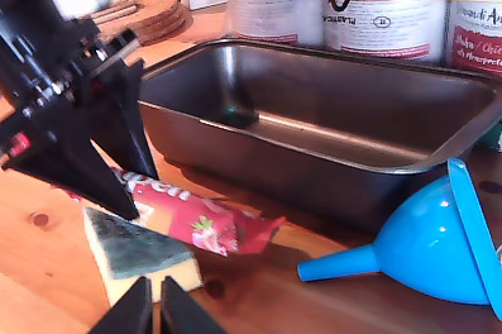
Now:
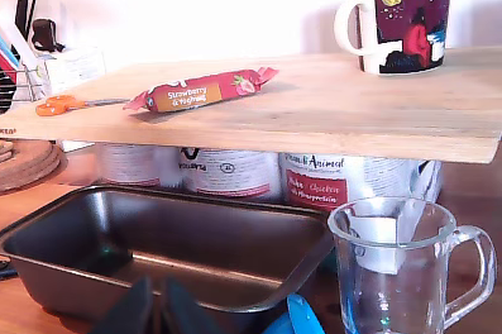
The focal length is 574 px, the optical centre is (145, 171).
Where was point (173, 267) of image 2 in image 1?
[303, 131]
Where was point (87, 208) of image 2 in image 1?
[215, 62]
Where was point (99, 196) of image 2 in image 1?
[228, 51]
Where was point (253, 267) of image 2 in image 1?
[397, 136]
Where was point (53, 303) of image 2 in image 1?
[175, 154]
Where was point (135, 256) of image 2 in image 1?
[262, 116]
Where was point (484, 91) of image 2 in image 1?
out of view
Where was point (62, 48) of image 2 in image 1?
out of view
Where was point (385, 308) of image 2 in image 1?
out of view
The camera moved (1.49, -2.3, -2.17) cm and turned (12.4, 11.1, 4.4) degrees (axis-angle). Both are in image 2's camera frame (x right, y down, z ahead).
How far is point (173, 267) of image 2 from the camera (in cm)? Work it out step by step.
In image 1: (303, 131)
Lens distortion: small
With the camera's turn undone = (303, 131) rotated by (-12.4, -11.1, -4.4) degrees = (190, 248)
Disparity in y = 248 − 267 = -19 px
Pixels from centre = 248 − 171 = 77 px
Depth = (focal length × move down − pixels from centre × move ahead) ÷ disparity = (574 × (-2.3) − 77 × (-2.17)) ÷ (-19) = (-1320.2 − (-167.09)) ÷ (-19) = -1153.11 ÷ (-19) = 60.7 cm
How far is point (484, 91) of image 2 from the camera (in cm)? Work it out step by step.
In image 1: out of view, so can't triangulate
Depth ≈ 49.8 cm
